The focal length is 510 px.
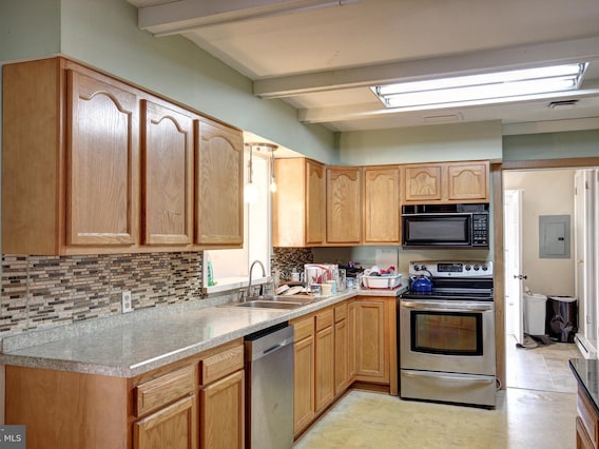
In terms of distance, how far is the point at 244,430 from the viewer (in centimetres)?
264

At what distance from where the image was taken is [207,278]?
338cm

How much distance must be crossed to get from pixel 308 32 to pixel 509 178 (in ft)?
17.9

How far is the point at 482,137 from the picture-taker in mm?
4598

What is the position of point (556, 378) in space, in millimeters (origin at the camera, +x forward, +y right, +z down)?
(4993, 2488, 1498)

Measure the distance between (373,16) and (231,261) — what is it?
2.18 metres

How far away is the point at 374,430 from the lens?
3642mm

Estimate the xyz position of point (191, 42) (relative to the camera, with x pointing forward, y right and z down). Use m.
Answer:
(2.75, -0.58, -0.98)

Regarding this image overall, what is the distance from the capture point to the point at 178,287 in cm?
312

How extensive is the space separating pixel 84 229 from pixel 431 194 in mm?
3396

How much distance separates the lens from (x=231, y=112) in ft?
10.3

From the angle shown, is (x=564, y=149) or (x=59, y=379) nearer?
(x=59, y=379)

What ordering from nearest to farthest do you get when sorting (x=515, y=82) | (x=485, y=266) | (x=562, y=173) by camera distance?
(x=515, y=82) < (x=485, y=266) < (x=562, y=173)

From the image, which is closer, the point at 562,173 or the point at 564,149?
the point at 564,149

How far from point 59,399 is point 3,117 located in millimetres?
1158

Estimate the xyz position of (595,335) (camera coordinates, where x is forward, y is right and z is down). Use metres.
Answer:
(5.40, 3.10, 1.17)

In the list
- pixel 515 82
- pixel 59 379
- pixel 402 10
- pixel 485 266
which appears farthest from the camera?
pixel 485 266

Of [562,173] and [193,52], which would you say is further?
[562,173]

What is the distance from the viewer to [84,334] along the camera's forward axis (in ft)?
7.73

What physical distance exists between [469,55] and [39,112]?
7.48ft

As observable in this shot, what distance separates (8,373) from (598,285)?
4.93 m

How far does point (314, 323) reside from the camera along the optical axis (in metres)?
3.64

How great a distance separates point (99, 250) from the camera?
212cm
